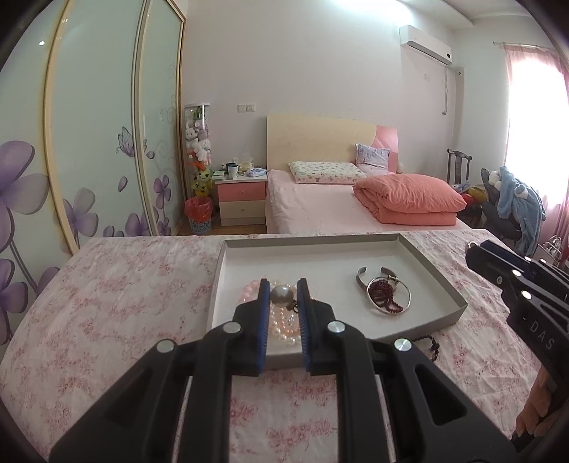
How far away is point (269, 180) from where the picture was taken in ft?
6.255

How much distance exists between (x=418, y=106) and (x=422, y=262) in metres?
2.740

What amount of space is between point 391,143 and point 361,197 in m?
1.154

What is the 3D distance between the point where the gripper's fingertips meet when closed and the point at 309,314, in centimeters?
4.7

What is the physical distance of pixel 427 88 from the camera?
6.162 ft

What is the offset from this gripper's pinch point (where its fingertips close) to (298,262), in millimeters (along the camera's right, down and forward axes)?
(24, 13, 216)

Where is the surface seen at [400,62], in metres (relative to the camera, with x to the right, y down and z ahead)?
(1.384, -2.009, 1.719)

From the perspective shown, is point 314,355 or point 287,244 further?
point 287,244

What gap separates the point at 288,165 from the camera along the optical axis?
2098mm

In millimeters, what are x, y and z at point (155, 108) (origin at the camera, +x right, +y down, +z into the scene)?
(-989, -956, 1272)

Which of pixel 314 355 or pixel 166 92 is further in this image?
pixel 166 92

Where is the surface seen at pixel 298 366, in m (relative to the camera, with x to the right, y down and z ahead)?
(0.015, 0.132, 0.188)

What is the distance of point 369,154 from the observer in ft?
6.619

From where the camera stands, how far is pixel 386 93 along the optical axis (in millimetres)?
1912

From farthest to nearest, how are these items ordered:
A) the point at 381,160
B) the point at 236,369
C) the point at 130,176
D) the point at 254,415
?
the point at 381,160, the point at 130,176, the point at 254,415, the point at 236,369

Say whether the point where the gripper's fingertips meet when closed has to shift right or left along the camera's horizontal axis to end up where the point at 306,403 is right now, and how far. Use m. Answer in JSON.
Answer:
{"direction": "right", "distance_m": 0.021}

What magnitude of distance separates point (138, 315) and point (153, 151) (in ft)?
5.055

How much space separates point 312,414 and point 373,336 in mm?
117

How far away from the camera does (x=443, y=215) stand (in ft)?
3.748

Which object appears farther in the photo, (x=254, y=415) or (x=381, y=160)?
(x=381, y=160)

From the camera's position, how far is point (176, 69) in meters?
1.479

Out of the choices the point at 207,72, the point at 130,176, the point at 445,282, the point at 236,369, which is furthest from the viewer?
the point at 207,72

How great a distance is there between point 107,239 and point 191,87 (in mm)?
1999

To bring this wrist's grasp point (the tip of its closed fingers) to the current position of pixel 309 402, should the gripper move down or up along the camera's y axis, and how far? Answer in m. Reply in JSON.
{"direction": "down", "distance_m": 0.121}

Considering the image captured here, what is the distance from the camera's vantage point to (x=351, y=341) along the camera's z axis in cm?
6.6

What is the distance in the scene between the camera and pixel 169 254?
14.07 inches

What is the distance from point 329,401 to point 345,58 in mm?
2595
